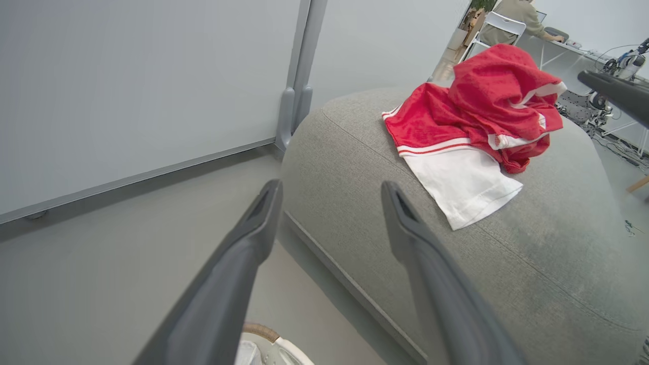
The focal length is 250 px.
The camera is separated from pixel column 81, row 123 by 0.39m.
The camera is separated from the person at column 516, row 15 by 2.65m.
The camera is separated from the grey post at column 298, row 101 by 0.75m.
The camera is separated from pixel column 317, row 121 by 0.43m.
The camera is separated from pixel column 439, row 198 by 0.31m.
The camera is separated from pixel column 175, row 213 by 0.56m.
